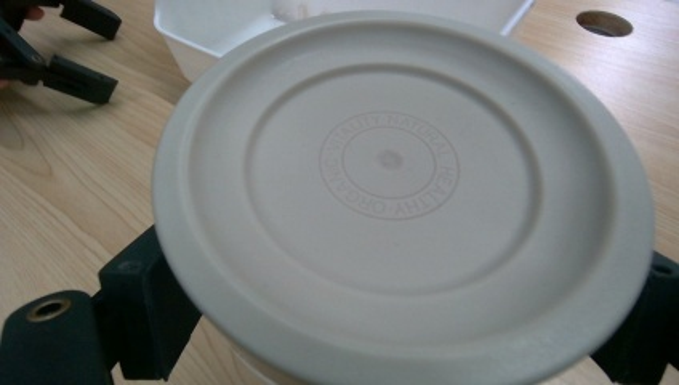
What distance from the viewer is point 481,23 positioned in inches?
9.56

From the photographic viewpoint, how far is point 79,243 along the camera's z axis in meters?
0.20

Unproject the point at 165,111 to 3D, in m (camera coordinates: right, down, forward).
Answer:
(-0.131, -0.061, 0.262)

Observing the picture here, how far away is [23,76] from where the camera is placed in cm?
22.2

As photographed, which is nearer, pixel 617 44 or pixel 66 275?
pixel 66 275

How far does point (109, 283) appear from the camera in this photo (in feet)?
0.22

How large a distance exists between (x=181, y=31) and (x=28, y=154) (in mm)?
137

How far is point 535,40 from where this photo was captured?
12.44 inches

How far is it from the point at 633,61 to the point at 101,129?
432 millimetres

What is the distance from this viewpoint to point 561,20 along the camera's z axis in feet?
1.11

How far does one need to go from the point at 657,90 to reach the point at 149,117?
39.4cm

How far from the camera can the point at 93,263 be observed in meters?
0.19

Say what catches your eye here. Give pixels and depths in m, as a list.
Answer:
- white rectangular bin (200,24): 0.280 m

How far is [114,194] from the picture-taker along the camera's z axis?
0.22 meters

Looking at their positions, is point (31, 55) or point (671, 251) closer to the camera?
point (671, 251)

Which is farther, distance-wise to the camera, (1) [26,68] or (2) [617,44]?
(2) [617,44]

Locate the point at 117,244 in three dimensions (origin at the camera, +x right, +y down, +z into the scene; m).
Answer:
(-0.125, 0.030, 0.196)

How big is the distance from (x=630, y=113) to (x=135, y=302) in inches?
13.04
